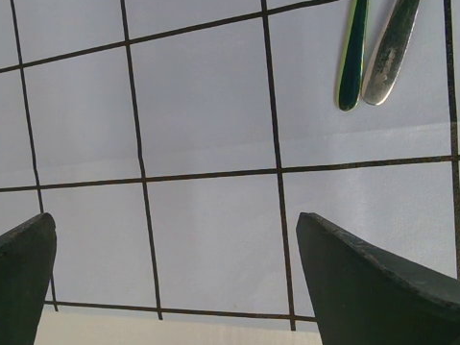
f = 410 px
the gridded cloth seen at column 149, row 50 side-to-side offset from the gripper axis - Left by 16mm.
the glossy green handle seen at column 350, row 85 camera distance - 204mm.
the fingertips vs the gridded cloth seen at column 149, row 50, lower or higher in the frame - Lower.
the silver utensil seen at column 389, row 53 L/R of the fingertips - Right.
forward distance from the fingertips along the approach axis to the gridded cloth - 128mm.
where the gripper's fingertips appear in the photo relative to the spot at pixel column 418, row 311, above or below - Above.
